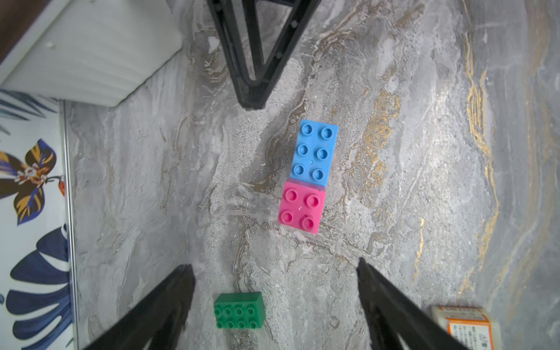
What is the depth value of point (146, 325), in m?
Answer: Approximately 0.062 m
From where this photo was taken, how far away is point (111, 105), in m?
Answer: Approximately 0.292 m
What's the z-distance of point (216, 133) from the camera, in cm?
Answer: Approximately 26.9 cm
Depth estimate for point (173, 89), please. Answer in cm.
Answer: Approximately 28.3 cm
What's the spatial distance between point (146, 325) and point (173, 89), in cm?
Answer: Approximately 28.7 cm
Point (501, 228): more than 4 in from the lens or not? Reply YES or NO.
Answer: YES
